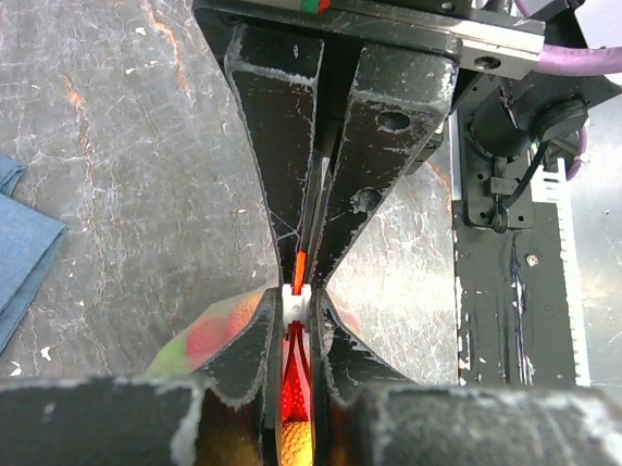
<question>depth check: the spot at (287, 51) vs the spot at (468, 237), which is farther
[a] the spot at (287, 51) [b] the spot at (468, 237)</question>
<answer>b</answer>
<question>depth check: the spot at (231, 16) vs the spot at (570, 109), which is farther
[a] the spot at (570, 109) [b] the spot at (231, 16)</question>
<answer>a</answer>
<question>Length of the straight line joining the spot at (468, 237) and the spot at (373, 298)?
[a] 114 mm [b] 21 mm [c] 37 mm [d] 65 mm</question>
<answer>a</answer>
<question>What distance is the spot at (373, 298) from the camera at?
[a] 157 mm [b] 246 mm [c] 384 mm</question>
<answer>c</answer>
